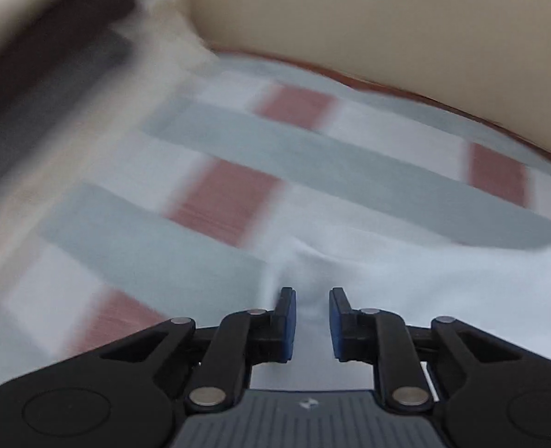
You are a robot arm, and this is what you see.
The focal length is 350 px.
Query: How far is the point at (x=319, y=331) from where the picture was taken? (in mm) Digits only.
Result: 176
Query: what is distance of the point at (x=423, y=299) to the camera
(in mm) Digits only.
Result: 177
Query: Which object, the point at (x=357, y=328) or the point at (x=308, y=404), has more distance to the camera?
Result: point at (x=357, y=328)
